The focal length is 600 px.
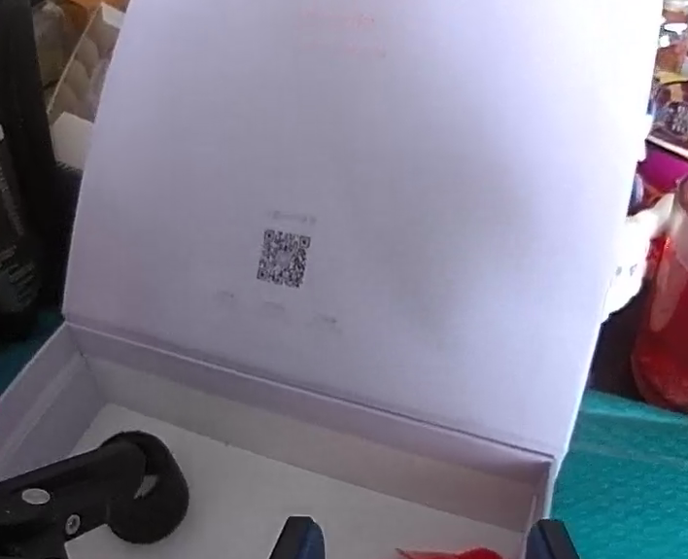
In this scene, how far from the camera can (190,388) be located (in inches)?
9.53

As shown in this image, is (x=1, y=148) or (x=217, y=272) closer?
(x=217, y=272)

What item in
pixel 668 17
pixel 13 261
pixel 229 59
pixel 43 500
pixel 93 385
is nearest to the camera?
pixel 43 500

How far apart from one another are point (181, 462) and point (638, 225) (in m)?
0.228

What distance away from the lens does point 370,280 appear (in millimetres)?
202

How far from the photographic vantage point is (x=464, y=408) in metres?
0.191

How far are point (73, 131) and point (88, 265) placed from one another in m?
0.100

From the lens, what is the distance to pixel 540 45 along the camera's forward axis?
0.593 ft

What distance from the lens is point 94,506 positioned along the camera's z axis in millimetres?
128

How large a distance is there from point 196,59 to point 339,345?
5.10 inches

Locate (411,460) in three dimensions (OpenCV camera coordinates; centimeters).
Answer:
(2.4, 6.6, 21.0)

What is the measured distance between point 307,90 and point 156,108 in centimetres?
6.9

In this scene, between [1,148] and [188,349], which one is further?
[1,148]

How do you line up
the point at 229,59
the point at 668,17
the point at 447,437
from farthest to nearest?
1. the point at 668,17
2. the point at 229,59
3. the point at 447,437

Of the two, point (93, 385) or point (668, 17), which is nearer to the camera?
point (93, 385)

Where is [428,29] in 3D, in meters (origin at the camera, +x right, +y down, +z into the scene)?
(0.026, -0.088, 0.194)

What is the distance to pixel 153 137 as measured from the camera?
0.235 meters

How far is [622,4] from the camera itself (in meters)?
0.171

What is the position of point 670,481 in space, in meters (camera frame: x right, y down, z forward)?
(0.140, 0.084, 0.220)

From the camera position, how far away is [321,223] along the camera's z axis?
0.681 feet

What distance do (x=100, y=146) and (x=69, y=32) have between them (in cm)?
22.3

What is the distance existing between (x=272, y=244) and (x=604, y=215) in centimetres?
11.4

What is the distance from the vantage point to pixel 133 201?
9.37 inches
